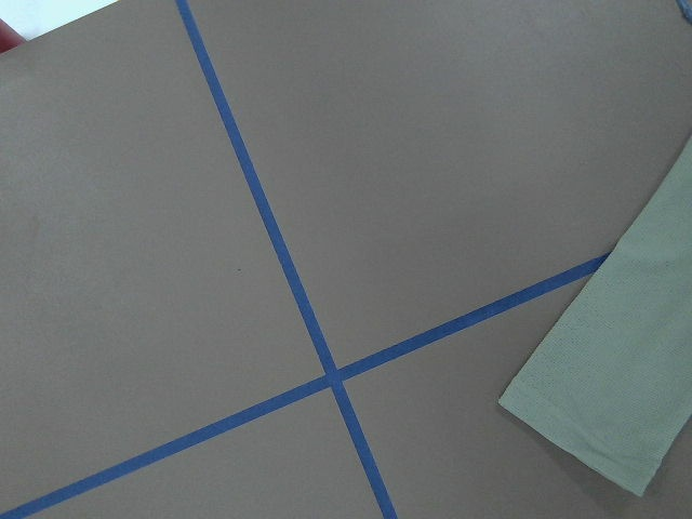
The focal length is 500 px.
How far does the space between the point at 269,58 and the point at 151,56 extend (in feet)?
0.36

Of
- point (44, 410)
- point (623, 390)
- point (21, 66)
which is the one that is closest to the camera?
point (623, 390)

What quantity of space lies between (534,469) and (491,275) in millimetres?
152

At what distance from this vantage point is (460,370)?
397mm

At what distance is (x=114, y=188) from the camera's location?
44.2cm

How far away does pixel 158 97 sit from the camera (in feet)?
1.49

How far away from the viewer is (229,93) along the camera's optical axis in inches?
17.68

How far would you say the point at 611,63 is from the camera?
1.405ft

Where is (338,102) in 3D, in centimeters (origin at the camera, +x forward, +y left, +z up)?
(44.0, 0.7, 14.0)

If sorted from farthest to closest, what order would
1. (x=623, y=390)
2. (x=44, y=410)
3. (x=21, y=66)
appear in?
(x=21, y=66) → (x=44, y=410) → (x=623, y=390)

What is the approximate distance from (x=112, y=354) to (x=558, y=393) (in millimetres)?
360

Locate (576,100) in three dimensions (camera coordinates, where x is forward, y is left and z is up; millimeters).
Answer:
(425, -195, 138)

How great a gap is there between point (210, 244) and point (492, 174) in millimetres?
245

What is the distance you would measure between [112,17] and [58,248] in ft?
0.73

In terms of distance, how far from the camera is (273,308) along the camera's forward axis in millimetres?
415

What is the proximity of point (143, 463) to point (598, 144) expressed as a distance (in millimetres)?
454

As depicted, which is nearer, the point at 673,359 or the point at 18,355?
the point at 673,359

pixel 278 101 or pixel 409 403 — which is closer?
pixel 409 403

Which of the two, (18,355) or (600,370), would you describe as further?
(18,355)

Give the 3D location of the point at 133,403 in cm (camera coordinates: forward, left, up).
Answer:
(41.1, 17.4, -11.6)

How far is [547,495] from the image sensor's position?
1.240 ft

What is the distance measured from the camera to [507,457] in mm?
384

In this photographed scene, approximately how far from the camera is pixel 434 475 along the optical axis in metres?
0.39
